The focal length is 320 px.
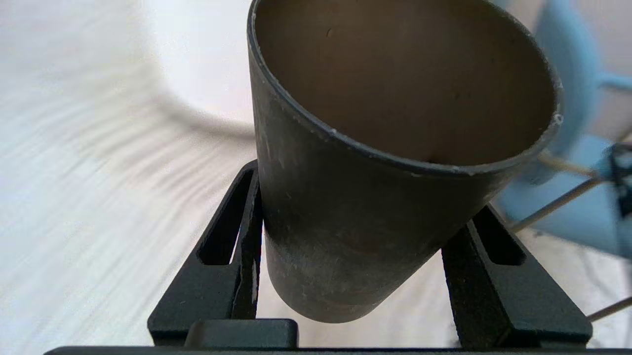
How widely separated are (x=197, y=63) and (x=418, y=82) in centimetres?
19.5

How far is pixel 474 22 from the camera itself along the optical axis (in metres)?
0.097

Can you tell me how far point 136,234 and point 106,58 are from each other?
0.283 m

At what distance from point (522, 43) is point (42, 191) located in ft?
1.023

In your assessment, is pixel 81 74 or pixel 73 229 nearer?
pixel 73 229

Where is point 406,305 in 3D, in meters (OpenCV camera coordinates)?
(0.060, 0.085, 0.218)

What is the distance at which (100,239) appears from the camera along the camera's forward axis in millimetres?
222

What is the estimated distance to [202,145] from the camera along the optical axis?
1.013ft

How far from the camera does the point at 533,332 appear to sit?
0.230ft

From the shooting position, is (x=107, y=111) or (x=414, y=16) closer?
(x=414, y=16)

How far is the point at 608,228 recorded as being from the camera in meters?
0.751

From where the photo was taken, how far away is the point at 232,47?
237mm

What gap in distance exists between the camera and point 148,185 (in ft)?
0.866

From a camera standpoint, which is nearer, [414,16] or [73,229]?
[414,16]

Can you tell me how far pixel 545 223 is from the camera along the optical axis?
0.772m

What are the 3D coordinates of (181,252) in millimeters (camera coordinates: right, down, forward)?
(-95, 50, 224)

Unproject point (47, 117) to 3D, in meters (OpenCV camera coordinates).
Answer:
(-0.256, -0.060, 0.303)

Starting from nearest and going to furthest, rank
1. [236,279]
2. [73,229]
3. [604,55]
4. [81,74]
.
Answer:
[236,279]
[73,229]
[81,74]
[604,55]

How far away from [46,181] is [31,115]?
99mm

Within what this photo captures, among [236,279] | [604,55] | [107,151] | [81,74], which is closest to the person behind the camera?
[236,279]

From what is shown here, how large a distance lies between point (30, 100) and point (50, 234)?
18.3cm

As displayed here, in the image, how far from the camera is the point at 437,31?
105 mm

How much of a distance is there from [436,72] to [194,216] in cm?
20.4
